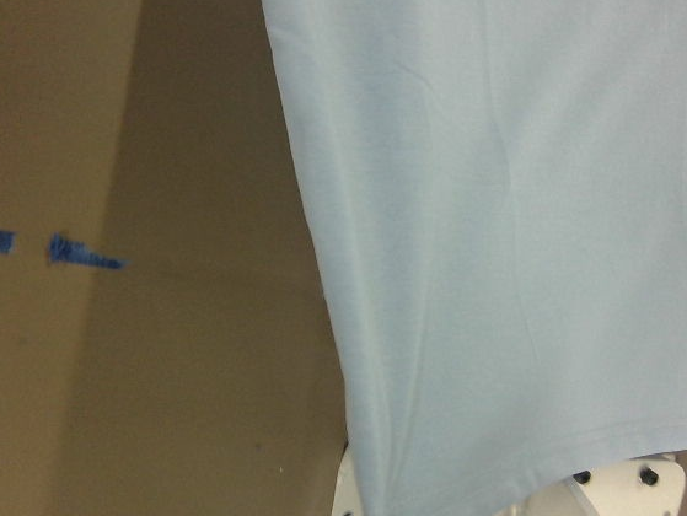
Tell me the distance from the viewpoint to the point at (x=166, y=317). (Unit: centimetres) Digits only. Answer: 27.8
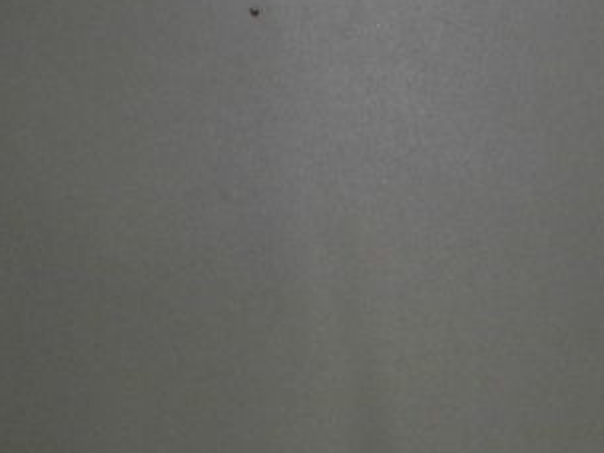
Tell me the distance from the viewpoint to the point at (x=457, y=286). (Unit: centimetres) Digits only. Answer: 29.7
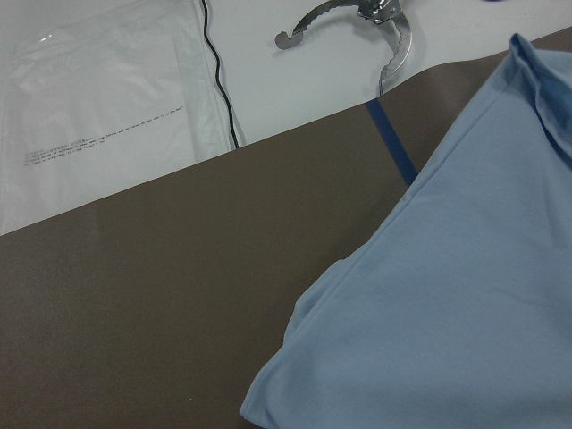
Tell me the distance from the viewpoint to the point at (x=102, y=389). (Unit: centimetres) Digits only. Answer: 27.1
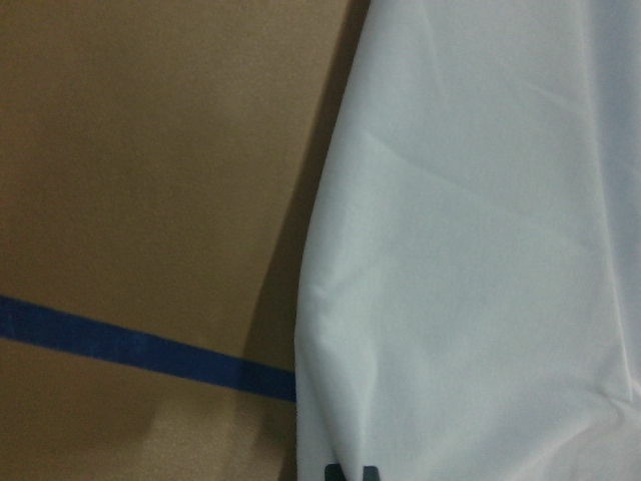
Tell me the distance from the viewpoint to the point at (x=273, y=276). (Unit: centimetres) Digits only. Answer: 15.6
